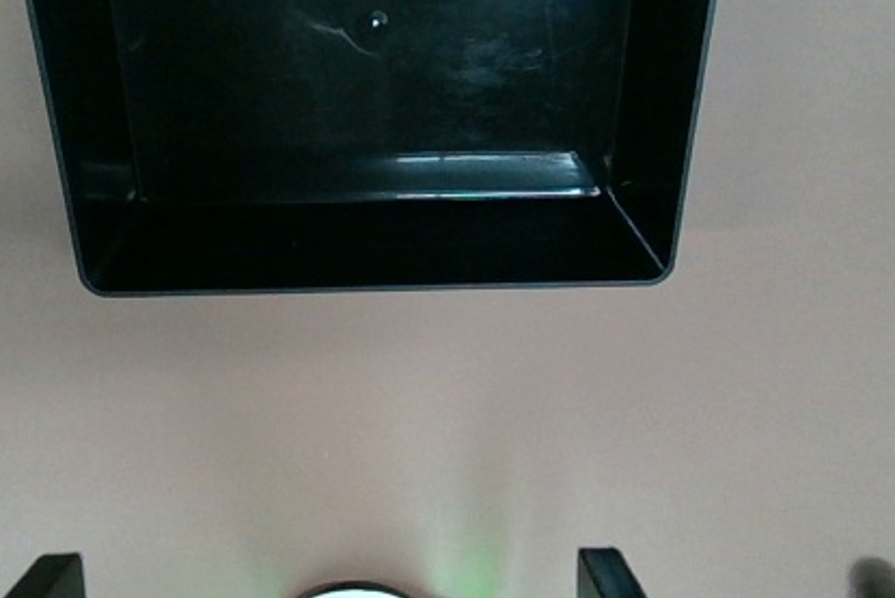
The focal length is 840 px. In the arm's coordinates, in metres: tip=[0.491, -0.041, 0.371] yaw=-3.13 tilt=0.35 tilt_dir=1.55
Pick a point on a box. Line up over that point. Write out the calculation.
Box: at (369, 37)
Spot straight below the gripper: (368, 75)
Gap right in the picture ≈ 0.001 m
Gap up in the picture ≈ 0.022 m
Picture right, in the arm's axes = (cos(yaw), sin(yaw)) = (cos(-3.13), sin(-3.13)) = (-1.000, -0.012)
Picture up, in the arm's axes = (-sin(yaw), cos(yaw)) = (0.012, -1.000)
Move = gap right · picture right + gap up · picture up = 0.001 · (-1.000, -0.012) + 0.022 · (0.012, -1.000) = (-0.001, -0.022) m
Goal = tip + move = (0.491, -0.041) + (-0.001, -0.022) = (0.490, -0.063) m
Length of the move = √((-0.001)² + (-0.022)²) = 0.022 m
Lined up before moving (within 0.02 m)? 0.022 ≥ 0.02, so no
